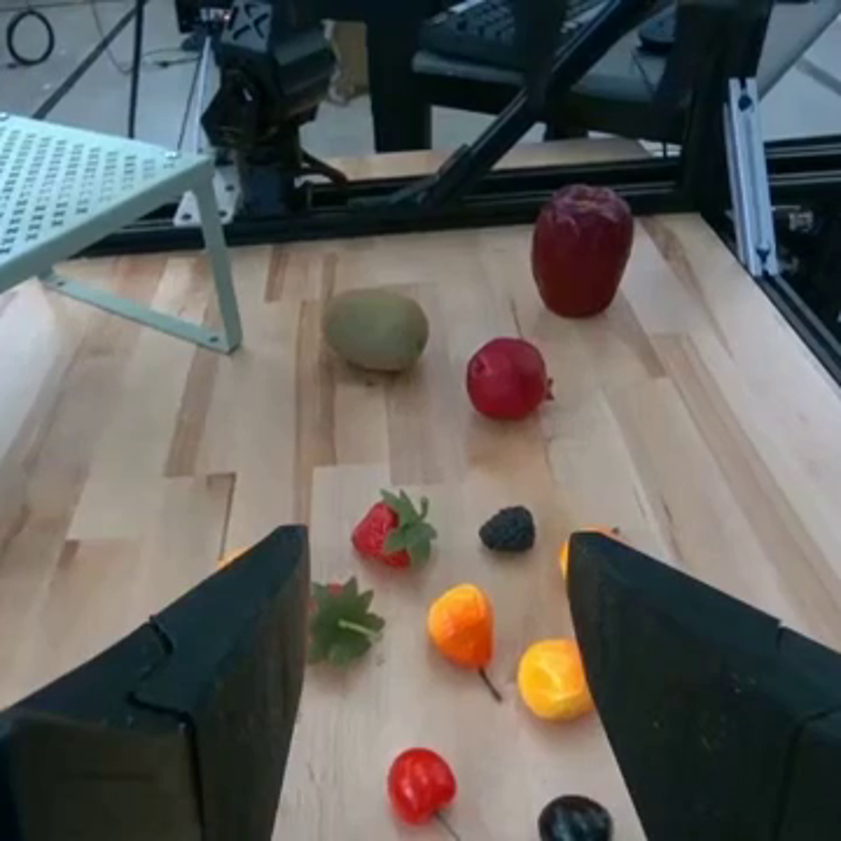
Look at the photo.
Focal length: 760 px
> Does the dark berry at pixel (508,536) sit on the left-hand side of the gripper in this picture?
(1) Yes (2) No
2
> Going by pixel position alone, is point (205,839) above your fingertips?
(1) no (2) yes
1
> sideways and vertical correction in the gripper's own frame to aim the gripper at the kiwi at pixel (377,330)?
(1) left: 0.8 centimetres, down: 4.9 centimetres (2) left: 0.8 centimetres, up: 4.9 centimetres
1
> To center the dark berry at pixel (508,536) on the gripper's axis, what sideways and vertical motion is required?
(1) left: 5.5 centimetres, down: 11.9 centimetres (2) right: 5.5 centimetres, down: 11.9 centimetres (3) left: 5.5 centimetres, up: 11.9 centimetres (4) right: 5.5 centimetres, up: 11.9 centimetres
2
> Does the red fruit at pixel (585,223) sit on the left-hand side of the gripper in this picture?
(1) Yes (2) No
2
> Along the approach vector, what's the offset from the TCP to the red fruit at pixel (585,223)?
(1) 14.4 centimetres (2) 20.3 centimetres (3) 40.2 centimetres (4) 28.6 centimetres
3
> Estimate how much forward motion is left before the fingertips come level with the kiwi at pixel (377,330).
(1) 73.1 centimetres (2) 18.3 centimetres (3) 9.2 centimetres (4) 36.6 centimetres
4
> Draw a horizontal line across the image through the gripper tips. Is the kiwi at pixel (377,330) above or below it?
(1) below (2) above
2
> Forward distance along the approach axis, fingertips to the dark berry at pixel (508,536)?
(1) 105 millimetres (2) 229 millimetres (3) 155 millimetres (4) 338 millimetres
2
